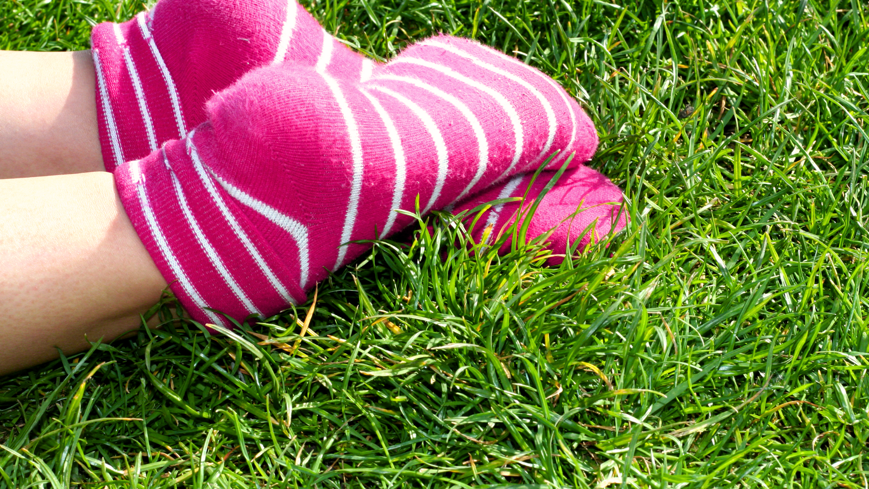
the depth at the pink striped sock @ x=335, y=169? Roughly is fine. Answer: 554 millimeters.
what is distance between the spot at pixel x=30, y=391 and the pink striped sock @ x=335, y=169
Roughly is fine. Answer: 199 millimeters.
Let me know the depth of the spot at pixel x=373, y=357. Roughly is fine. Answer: 566 millimeters.
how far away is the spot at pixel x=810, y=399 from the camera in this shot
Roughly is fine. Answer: 571 millimeters.
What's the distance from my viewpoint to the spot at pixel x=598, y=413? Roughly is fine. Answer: 557 millimeters.
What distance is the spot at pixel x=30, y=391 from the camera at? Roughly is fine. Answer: 588 millimeters.
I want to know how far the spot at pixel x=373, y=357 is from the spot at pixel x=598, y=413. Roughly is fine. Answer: 114 millimeters.
